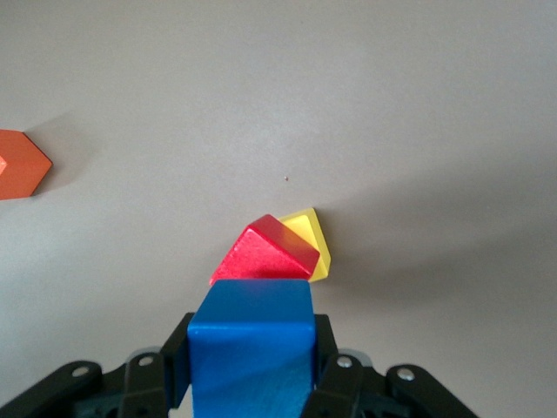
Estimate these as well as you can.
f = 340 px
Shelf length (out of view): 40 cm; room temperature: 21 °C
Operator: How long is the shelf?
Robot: The shelf is 40 cm long.
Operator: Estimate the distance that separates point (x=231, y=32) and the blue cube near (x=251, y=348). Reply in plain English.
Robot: The segment joining point (x=231, y=32) and the blue cube near (x=251, y=348) has a length of 26.3cm.
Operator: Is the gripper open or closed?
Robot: The gripper is partly open, with its fingers closed around a blue block.
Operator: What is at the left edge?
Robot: An orange block
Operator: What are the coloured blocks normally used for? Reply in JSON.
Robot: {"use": "stacking and building in play"}
